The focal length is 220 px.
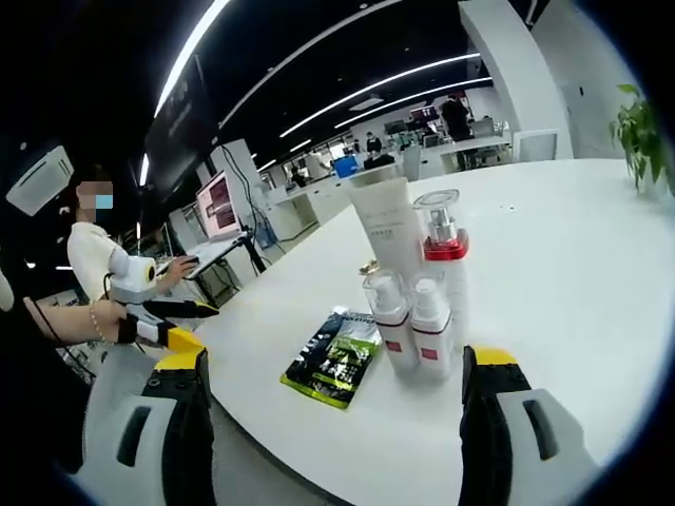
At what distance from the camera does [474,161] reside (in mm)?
2528

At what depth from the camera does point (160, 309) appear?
26.9 cm

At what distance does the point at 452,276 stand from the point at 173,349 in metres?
0.312

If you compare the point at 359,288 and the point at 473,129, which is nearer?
the point at 359,288

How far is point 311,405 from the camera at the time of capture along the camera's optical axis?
215 millimetres

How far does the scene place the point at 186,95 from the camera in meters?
0.464

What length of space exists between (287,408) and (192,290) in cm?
185.2

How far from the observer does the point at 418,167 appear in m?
1.875

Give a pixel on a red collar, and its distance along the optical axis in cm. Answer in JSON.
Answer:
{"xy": [444, 256], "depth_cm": 16.5}

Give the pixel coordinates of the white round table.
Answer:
[548,242]

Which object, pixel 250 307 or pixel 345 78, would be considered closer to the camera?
pixel 250 307

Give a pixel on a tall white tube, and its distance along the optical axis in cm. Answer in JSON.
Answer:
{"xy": [388, 227], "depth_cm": 19.9}

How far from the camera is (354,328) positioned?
0.307 metres

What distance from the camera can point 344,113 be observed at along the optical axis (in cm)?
482.2

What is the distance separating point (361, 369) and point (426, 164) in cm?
225.4

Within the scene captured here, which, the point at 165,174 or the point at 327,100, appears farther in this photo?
the point at 327,100

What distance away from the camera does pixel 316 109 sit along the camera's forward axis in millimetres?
4197

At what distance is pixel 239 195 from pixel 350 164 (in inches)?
90.67

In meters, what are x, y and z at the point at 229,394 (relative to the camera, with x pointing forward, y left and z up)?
(0.263, 0.161, -0.216)

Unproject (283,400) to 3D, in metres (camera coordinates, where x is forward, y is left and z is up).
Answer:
(0.232, 0.065, -0.185)
